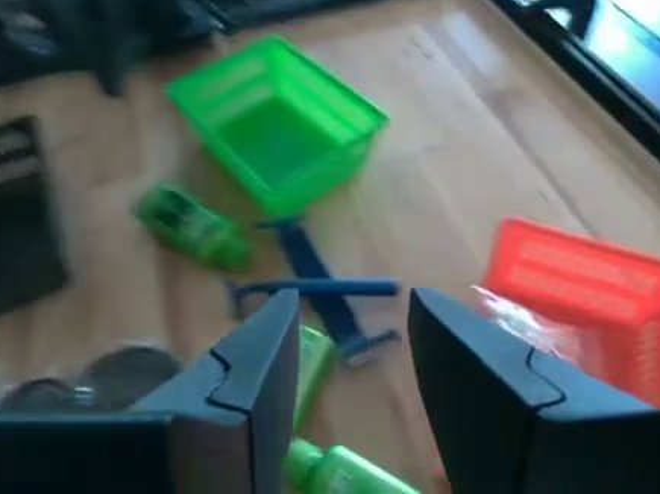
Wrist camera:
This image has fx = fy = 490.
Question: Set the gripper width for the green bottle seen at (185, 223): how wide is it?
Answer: about 3.6 centimetres

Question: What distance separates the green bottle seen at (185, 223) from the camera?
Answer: about 35.3 centimetres

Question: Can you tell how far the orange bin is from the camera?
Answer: about 30.2 centimetres

